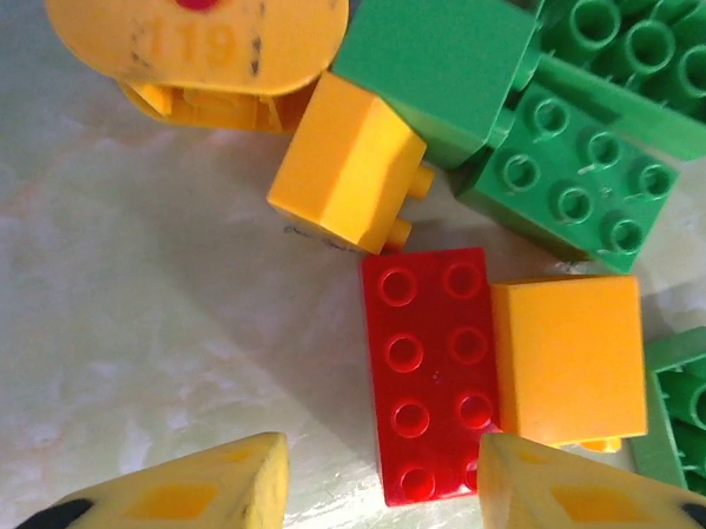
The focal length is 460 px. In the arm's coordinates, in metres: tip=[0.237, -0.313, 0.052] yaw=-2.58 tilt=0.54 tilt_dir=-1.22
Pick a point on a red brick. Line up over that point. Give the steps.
Red brick: at (427, 375)
Spot straight below the gripper: (373, 406)
Gap right in the picture: about 0.013 m
Gap up in the picture: about 0.007 m
Picture right, in the arm's axes = (cos(yaw), sin(yaw)) = (cos(-2.58), sin(-2.58)) = (-0.846, -0.533)
Picture up, in the arm's axes = (-sin(yaw), cos(yaw)) = (0.533, -0.846)
Move = gap right * picture right + gap up * picture up = 0.013 * (-0.846, -0.533) + 0.007 * (0.533, -0.846) = (-0.007, -0.013) m
Target = tip + move = (0.237, -0.313) + (-0.007, -0.013) = (0.230, -0.326) m
Length of the move = sqrt((-0.007)^2 + (-0.013)^2) = 0.015 m
Lined up to begin with (within 0.02 m)? 0.015 < 0.02, so yes
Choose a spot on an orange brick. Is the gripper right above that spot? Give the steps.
Orange brick: at (568, 357)
Spot straight below the gripper: (373, 406)
Gap right in the picture: about 0.044 m
Gap up in the picture: about 0.012 m
Picture right, in the arm's axes = (cos(yaw), sin(yaw)) = (cos(-2.58), sin(-2.58)) = (-0.846, -0.533)
Picture up, in the arm's axes = (-sin(yaw), cos(yaw)) = (0.533, -0.846)
Move = gap right * picture right + gap up * picture up = 0.044 * (-0.846, -0.533) + 0.012 * (0.533, -0.846) = (-0.031, -0.034) m
Target = tip + move = (0.237, -0.313) + (-0.031, -0.034) = (0.206, -0.347) m
Length of the move = sqrt((-0.031)^2 + (-0.034)^2) = 0.046 m
Lined up (within 0.02 m)? 0.046 >= 0.02, so no
